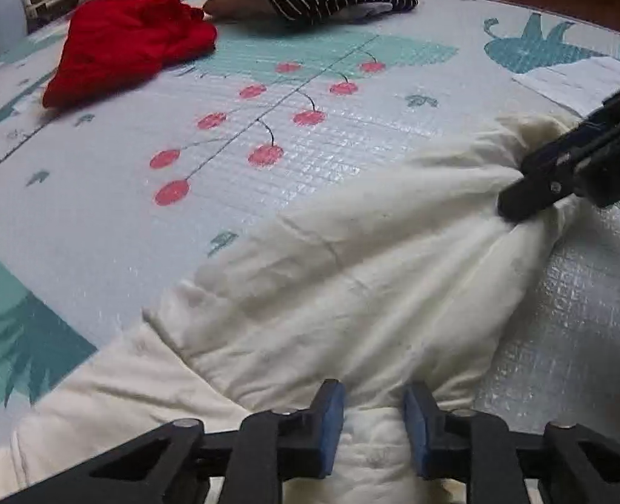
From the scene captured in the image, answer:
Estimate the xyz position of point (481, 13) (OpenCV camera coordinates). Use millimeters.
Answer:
(211, -320, 503)

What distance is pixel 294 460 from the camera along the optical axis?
0.09m

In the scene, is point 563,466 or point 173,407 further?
point 173,407

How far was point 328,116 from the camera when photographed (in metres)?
0.34

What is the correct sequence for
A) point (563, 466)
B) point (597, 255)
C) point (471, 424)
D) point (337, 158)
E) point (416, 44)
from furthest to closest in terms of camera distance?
point (416, 44), point (337, 158), point (597, 255), point (471, 424), point (563, 466)

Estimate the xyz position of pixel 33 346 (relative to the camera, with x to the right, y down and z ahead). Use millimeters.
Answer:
(-164, 50, 224)

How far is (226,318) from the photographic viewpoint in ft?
0.58

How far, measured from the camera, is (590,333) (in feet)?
0.59

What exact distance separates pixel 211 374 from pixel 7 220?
10.96 inches

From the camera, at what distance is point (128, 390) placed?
166 millimetres

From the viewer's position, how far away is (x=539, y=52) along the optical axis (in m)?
0.41

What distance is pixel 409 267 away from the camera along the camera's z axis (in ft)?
0.59

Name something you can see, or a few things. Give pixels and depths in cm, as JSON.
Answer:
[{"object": "white paper sheet", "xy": [585, 81], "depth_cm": 35.5}, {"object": "cream-white garment", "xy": [361, 275], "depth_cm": 18.1}, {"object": "patterned play mat", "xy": [70, 215], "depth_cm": 30.5}, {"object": "red garment", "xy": [125, 45], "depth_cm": 43.3}]

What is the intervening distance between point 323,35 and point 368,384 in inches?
17.06

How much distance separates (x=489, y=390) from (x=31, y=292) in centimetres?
27.5

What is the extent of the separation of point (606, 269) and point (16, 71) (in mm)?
943

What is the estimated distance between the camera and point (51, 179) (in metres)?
0.35

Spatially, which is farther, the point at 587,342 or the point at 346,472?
the point at 587,342
